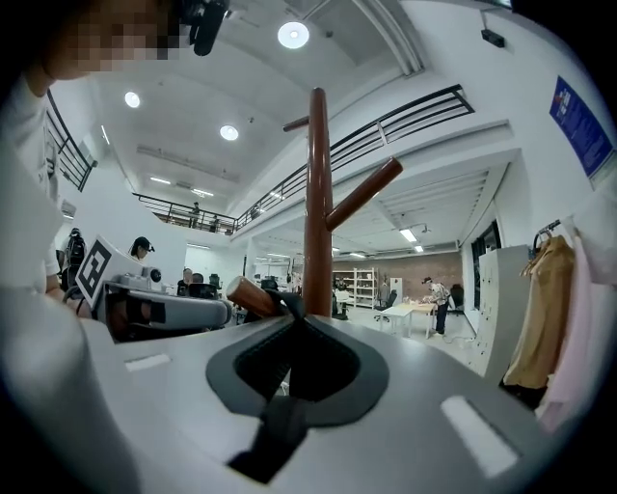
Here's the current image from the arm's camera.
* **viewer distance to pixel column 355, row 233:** 415 centimeters
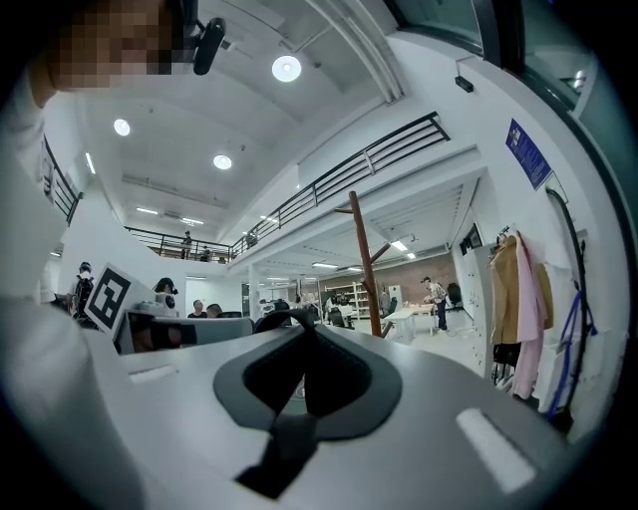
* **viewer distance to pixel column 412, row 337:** 338 centimeters
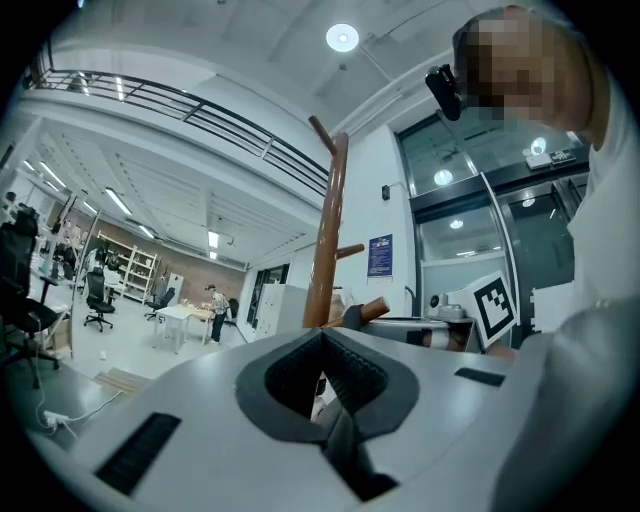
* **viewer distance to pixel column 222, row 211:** 253 centimeters
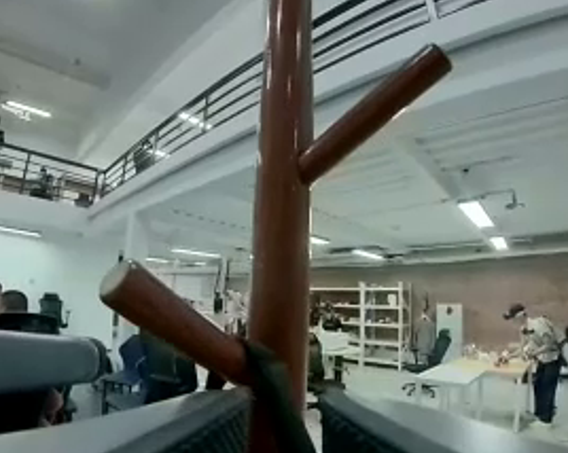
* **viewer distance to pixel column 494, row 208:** 302 centimeters
